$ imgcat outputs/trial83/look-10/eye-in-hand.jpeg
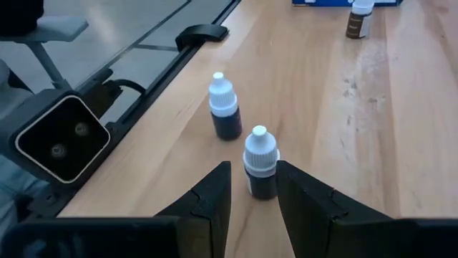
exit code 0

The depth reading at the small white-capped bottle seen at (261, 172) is 4.3 in.
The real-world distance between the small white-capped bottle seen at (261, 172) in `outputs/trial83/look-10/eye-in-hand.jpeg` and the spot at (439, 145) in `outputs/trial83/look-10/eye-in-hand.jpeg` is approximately 4.5 in.
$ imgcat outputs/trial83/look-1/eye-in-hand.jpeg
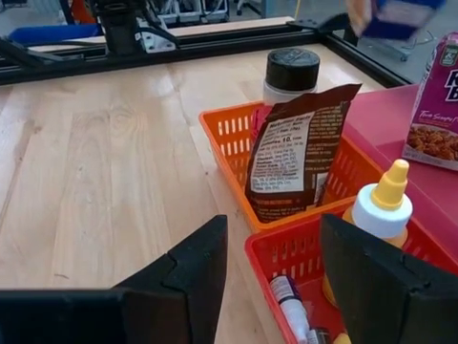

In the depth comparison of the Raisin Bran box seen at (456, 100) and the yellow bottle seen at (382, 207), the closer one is the yellow bottle.
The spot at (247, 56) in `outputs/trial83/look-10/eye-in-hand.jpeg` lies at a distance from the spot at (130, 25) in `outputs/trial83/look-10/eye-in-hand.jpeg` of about 104.7 in.
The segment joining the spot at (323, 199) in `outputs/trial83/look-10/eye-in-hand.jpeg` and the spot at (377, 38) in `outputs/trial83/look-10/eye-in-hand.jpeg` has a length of 8.8 in.
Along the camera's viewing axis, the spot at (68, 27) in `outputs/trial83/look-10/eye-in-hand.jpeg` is 22.5 in out.
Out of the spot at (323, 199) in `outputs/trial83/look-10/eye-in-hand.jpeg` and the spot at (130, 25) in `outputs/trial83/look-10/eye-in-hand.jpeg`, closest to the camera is the spot at (323, 199) in `outputs/trial83/look-10/eye-in-hand.jpeg`.
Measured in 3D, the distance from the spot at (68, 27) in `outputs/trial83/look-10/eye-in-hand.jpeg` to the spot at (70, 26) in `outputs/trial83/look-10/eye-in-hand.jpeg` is 0.3 in.
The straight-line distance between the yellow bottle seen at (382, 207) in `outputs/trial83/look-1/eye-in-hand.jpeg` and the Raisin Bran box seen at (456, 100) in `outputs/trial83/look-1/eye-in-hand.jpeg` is 7.5 in.
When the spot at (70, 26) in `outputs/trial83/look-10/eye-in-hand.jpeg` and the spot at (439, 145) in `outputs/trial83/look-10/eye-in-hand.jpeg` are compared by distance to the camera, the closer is the spot at (439, 145) in `outputs/trial83/look-10/eye-in-hand.jpeg`.
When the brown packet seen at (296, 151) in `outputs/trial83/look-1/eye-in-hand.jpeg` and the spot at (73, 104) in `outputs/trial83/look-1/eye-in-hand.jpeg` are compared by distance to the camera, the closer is the brown packet seen at (296, 151) in `outputs/trial83/look-1/eye-in-hand.jpeg`.
